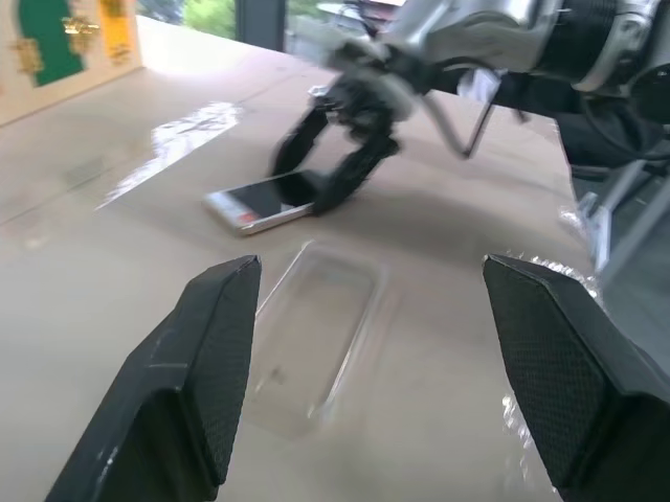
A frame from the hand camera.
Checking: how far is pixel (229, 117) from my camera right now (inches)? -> 18 inches.
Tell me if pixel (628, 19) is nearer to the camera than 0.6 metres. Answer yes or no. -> Yes.
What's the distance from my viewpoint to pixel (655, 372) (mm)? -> 59 millimetres.
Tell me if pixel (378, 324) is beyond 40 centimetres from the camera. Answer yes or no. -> No.
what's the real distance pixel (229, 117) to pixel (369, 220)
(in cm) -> 22 centimetres.
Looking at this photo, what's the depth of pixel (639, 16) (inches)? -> 10 inches.
